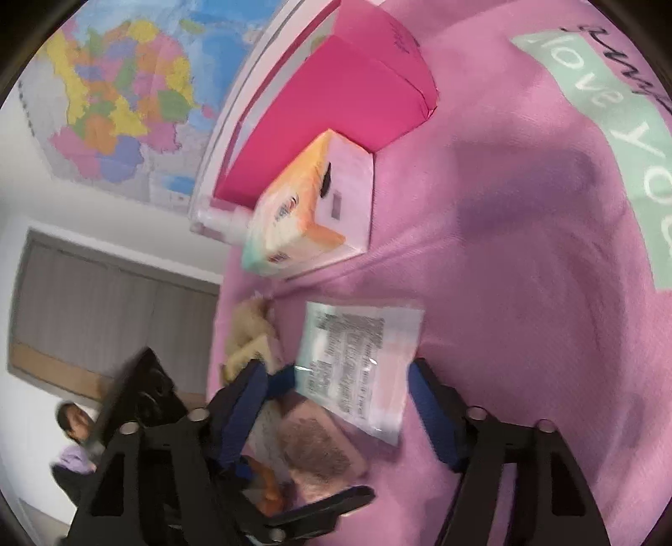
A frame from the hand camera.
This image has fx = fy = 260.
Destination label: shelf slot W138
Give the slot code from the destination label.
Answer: W138
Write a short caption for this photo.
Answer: Robot gripper over a cluttered pink cloth
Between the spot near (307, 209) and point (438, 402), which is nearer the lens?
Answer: Point (438, 402)
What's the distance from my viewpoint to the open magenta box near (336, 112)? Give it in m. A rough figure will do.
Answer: 0.15 meters
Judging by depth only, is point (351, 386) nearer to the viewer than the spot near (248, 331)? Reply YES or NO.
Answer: YES
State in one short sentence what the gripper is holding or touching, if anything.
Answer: The gripper's blue-padded fingers are around a pale printed packet.
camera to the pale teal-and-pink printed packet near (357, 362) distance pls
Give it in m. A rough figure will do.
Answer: 0.15 meters
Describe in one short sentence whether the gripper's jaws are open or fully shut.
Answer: The jaws are apart, with a gap between the two fingers.
